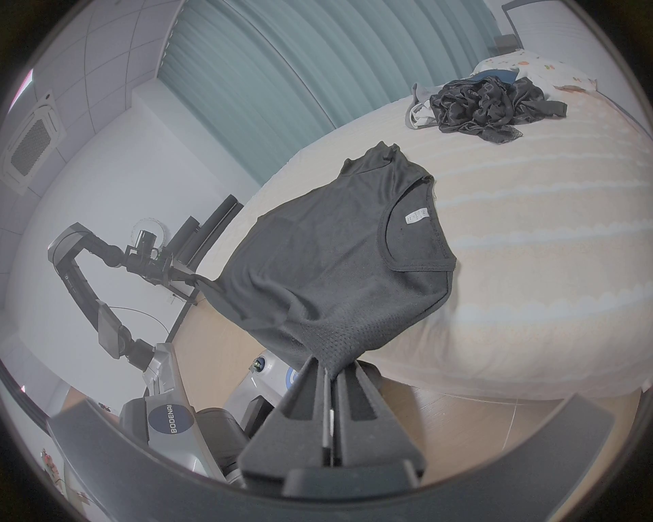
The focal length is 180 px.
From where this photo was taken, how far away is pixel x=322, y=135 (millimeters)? It's 1616 mm away.
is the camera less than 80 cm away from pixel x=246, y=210 No
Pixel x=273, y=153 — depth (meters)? 2.036 m or so.
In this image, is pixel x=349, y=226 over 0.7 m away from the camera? No
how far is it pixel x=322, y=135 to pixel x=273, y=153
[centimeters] Close to 77.5 cm.
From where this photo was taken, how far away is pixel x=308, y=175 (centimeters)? 68.2 cm from the camera.
